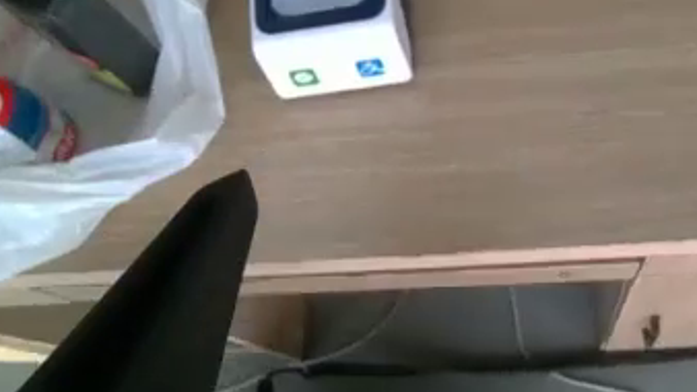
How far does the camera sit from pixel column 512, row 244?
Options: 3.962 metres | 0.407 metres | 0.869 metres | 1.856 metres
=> 0.407 metres
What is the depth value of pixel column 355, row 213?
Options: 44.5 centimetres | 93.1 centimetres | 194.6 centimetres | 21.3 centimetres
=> 44.5 centimetres
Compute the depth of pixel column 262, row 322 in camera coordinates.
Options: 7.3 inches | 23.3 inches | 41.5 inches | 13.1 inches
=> 41.5 inches
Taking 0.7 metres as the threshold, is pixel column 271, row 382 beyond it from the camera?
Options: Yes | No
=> Yes
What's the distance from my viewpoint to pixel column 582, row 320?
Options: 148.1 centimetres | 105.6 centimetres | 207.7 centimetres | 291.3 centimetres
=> 105.6 centimetres
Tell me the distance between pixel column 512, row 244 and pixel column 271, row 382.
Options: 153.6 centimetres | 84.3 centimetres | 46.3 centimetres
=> 84.3 centimetres
